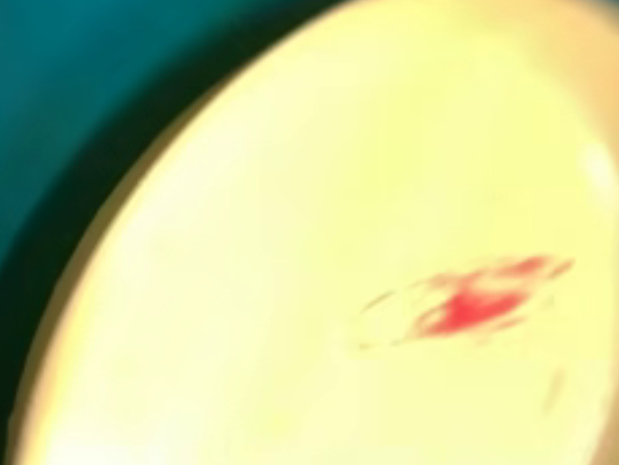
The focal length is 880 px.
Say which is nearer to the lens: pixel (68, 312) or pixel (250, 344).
pixel (68, 312)

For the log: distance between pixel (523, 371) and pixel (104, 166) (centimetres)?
13.0

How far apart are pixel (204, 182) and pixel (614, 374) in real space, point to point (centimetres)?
15.4

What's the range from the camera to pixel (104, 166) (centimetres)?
14.6

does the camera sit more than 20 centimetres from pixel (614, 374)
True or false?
True.

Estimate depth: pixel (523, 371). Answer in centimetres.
23.3

